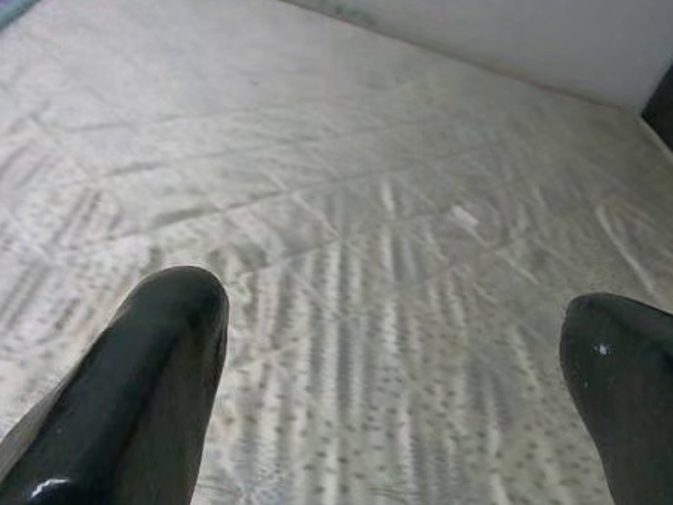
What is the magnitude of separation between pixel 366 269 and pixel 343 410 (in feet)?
0.637

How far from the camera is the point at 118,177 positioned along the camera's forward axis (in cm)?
65.4

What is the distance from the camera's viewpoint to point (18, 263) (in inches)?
20.67

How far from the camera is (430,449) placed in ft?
1.629

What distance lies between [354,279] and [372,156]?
0.912 feet

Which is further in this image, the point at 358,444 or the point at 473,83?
the point at 473,83

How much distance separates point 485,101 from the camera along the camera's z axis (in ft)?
3.824

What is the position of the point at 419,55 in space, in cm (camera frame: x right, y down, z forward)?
(17.2, -40.4, 125.3)

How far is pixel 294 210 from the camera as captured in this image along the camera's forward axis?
2.310 feet

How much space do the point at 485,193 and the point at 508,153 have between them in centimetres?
17.6

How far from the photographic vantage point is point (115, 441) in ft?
0.204

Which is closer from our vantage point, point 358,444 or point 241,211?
point 358,444

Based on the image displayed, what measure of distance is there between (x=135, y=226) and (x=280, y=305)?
0.165 metres

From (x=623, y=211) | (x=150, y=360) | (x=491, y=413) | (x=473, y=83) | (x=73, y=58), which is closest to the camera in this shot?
(x=150, y=360)

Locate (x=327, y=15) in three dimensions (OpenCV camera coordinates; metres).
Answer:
(-0.018, -0.487, 1.263)

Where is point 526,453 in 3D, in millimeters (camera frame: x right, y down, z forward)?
(168, 179, 523)

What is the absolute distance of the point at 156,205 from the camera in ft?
2.087

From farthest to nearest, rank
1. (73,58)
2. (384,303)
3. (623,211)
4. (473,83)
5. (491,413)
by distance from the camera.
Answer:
(473,83)
(623,211)
(73,58)
(384,303)
(491,413)

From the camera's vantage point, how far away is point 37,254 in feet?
1.769

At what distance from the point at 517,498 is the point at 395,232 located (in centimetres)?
34.3

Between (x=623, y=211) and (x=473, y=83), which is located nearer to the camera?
(x=623, y=211)

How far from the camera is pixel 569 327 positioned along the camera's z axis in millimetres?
101
